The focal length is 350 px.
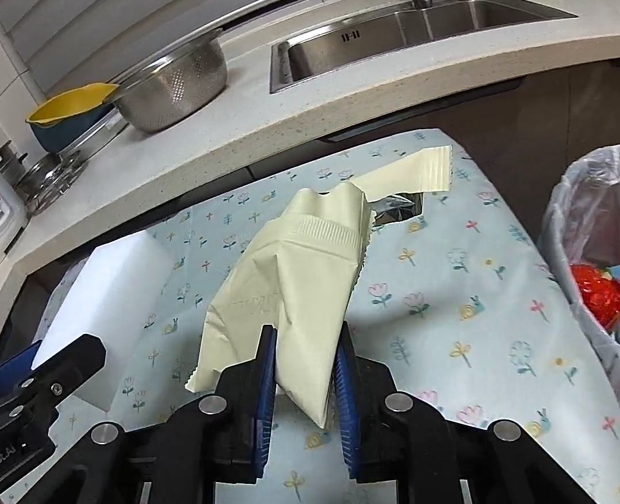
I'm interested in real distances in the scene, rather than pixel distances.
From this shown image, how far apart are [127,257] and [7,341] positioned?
53.4 cm

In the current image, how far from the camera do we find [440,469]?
0.056 m

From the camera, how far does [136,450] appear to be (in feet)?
0.223

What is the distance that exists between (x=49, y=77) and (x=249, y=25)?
66.7cm

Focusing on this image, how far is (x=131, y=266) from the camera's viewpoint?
177 mm

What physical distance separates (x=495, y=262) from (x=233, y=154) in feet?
1.083

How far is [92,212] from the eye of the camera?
1.530 ft

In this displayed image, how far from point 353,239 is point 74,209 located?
0.589 metres

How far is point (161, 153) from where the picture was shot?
0.500 m

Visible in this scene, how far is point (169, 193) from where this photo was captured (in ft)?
1.506

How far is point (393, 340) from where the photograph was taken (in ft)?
0.780

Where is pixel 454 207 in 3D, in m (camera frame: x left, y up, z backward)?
(-0.130, 0.040, -0.301)

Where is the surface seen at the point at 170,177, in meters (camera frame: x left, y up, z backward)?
(0.185, 0.099, -0.444)

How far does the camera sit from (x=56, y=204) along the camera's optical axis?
616mm

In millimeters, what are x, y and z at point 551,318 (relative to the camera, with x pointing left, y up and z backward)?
(-162, -45, -197)

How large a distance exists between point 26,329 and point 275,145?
57.2 centimetres

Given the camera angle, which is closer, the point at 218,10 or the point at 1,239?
the point at 1,239

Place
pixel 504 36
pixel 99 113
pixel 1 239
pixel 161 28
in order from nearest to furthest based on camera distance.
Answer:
pixel 504 36, pixel 1 239, pixel 99 113, pixel 161 28

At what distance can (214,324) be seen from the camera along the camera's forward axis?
14.6cm

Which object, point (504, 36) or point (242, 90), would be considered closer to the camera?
point (504, 36)

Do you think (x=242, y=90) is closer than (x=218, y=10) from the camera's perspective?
Yes

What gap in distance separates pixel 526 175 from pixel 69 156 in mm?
994

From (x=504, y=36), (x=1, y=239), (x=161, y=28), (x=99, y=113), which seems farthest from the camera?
(x=161, y=28)
